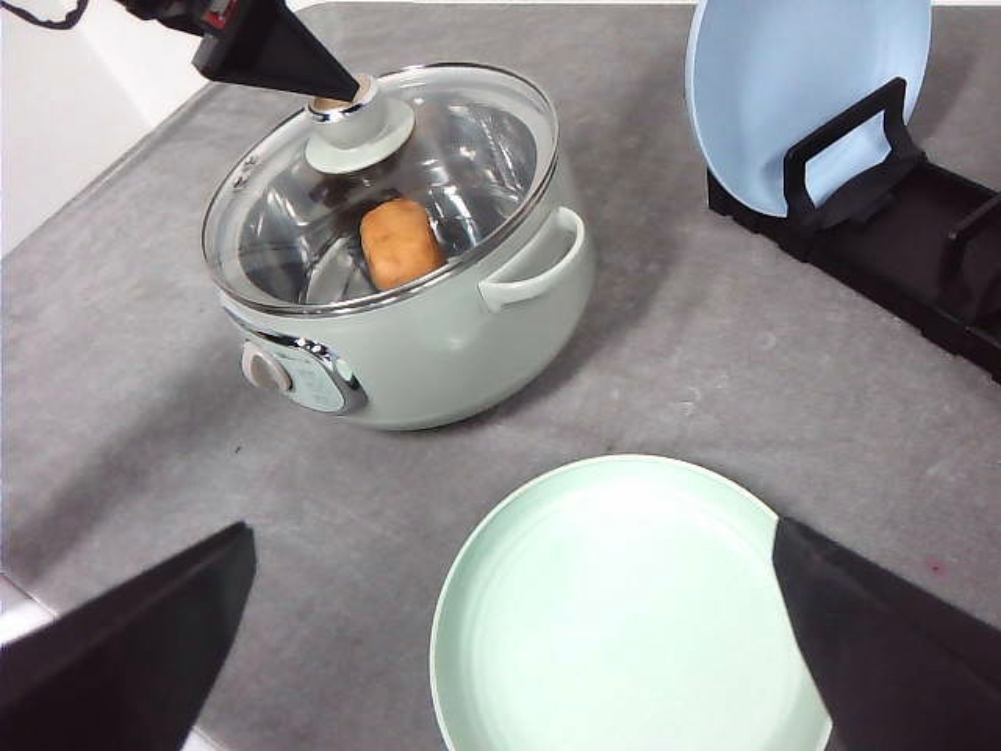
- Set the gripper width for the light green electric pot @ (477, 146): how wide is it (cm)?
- 22.7 cm
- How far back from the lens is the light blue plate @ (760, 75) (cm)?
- 48.3 cm
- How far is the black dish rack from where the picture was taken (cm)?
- 48.1 cm
